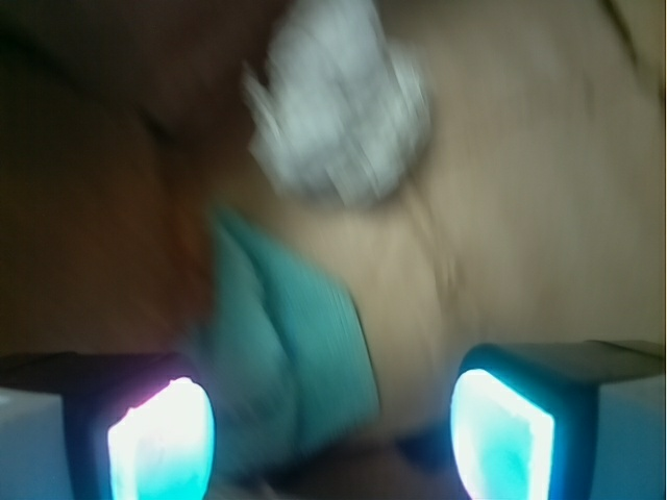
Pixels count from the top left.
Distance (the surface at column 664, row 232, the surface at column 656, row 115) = 1.8in
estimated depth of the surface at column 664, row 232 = 4.5in
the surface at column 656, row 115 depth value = 4.6in
